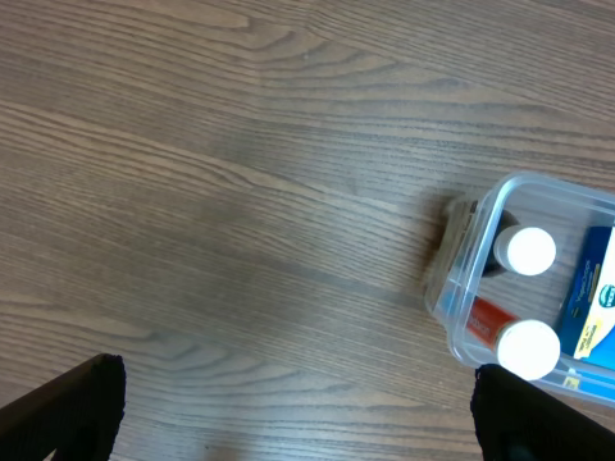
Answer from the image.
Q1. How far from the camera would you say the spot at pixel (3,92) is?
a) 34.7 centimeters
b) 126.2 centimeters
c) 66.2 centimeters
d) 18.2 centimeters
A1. a

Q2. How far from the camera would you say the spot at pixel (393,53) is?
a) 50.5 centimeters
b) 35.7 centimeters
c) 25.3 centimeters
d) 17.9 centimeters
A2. b

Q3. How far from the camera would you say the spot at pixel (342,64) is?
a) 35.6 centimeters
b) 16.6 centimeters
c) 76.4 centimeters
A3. a

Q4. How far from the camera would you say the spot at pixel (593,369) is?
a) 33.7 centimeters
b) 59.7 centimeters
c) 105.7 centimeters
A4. a

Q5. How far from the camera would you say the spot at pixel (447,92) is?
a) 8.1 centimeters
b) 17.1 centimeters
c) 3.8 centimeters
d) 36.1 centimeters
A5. d

